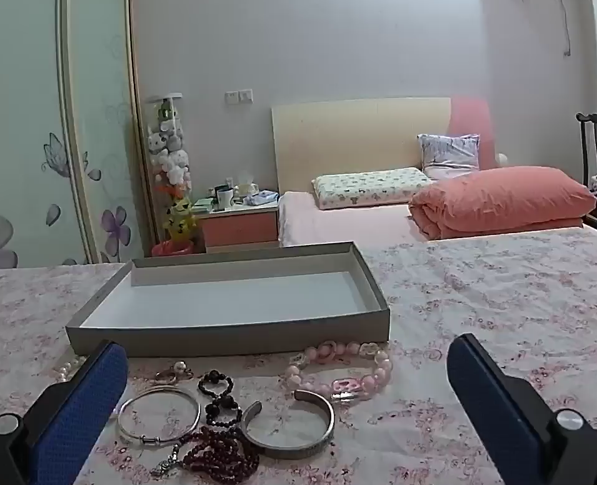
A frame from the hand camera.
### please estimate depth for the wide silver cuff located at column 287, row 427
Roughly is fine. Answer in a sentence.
The z-distance from the camera to the wide silver cuff located at column 287, row 427 is 10 inches.

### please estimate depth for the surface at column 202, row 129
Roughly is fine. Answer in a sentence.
The z-distance from the camera to the surface at column 202, row 129 is 93 inches.

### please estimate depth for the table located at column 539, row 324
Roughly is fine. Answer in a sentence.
The z-distance from the camera to the table located at column 539, row 324 is 13 inches.

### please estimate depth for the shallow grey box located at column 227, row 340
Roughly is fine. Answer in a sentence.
The z-distance from the camera to the shallow grey box located at column 227, row 340 is 13 inches.

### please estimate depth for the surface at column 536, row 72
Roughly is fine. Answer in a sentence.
The z-distance from the camera to the surface at column 536, row 72 is 90 inches.

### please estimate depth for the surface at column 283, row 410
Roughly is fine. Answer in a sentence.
The z-distance from the camera to the surface at column 283, row 410 is 11 inches.

